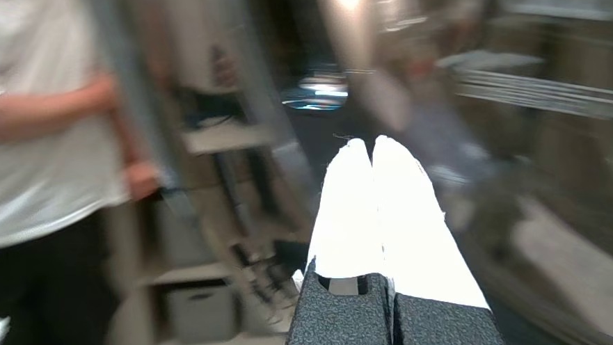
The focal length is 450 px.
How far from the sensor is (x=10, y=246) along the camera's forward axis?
3.233 feet

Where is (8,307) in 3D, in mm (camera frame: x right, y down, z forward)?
(-649, 296, 1027)

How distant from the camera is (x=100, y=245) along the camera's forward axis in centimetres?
116.1

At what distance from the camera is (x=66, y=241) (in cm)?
107.0

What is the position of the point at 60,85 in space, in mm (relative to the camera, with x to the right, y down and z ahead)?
(-474, -168, 904)

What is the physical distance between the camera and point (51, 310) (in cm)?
108.9

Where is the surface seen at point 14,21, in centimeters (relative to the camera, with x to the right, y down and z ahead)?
(-51.1, -26.6, 82.4)

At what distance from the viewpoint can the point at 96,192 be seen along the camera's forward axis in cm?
104.6

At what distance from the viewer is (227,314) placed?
5.610ft

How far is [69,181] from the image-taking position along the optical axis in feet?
3.229

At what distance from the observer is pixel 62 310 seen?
110.2 cm

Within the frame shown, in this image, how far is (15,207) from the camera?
934 millimetres
